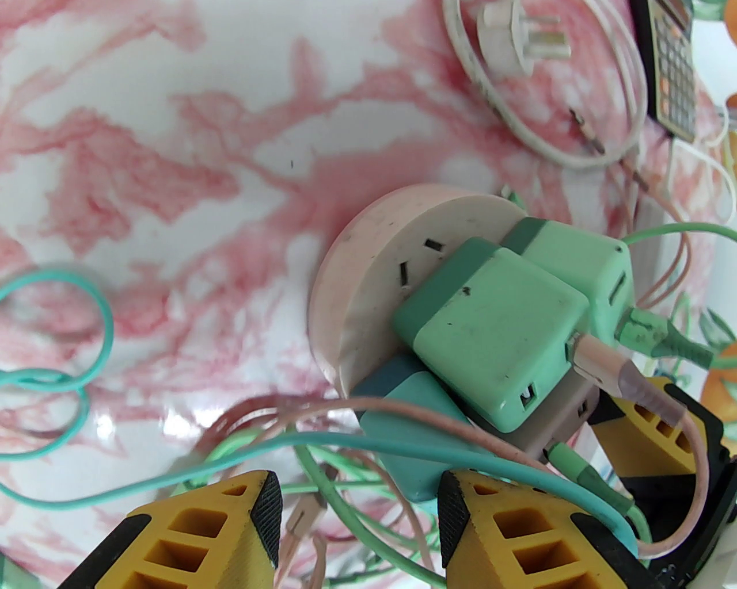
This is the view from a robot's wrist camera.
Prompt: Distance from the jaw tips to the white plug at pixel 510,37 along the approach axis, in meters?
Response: About 0.088 m

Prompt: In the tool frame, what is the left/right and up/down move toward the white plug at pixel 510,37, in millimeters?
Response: Right: 70 mm, then up: 120 mm

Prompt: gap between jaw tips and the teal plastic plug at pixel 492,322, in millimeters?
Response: About 57 mm

